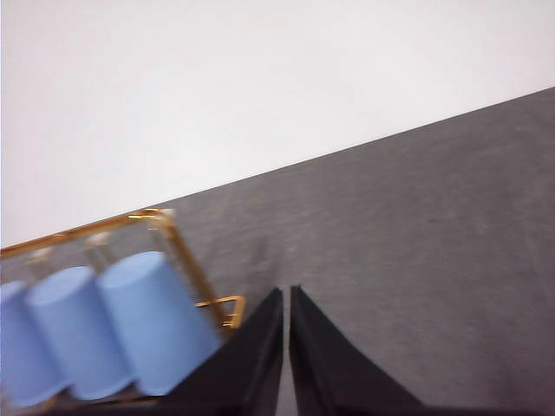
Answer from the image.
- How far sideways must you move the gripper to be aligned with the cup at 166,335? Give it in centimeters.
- Best guess: 10 cm left.
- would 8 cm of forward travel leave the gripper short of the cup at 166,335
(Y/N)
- Y
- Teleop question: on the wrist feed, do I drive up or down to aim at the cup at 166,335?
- Down from the camera's view.
